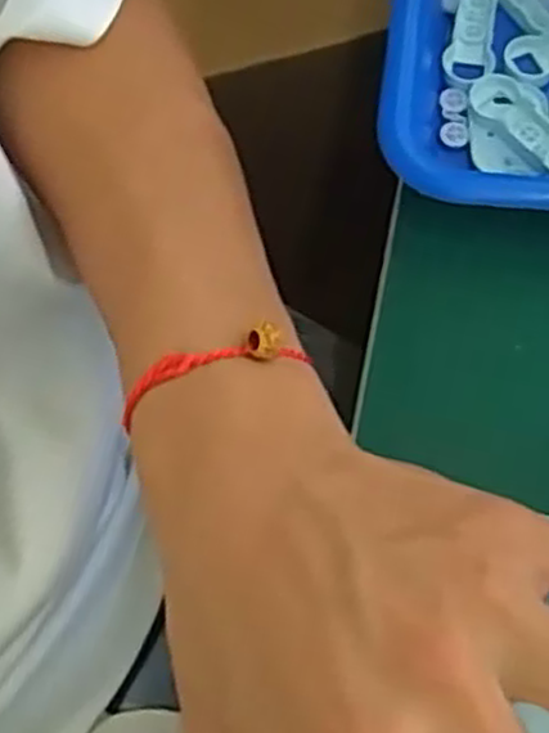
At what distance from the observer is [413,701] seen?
7.82 inches

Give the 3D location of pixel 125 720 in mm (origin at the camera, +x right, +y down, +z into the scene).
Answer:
(-47, 114, 340)

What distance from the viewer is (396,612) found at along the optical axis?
0.205 metres

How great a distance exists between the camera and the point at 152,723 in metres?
0.339

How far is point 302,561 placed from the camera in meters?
0.216

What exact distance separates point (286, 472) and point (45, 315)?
0.434 feet

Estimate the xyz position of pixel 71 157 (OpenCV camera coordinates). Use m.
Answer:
(-0.061, -0.064, 0.282)

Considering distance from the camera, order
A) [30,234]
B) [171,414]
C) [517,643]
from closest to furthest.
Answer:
[517,643] → [171,414] → [30,234]

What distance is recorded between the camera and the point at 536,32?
0.329m

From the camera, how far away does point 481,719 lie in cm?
20.3

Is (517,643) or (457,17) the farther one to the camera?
(457,17)

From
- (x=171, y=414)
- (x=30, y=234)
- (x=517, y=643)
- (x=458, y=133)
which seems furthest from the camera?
(x=458, y=133)

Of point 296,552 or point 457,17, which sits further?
point 457,17

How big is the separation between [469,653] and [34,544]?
14.7 centimetres

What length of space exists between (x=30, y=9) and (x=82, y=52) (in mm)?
21

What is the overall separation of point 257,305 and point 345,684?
102mm

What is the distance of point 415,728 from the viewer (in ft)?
0.649

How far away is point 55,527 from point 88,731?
0.258 feet

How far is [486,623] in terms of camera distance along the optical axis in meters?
0.206

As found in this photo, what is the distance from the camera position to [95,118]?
0.278 m

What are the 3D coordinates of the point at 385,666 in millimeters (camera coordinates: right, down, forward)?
(23, 60, 201)

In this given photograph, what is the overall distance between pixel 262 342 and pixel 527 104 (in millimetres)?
150

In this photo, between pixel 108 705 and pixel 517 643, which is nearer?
pixel 517 643
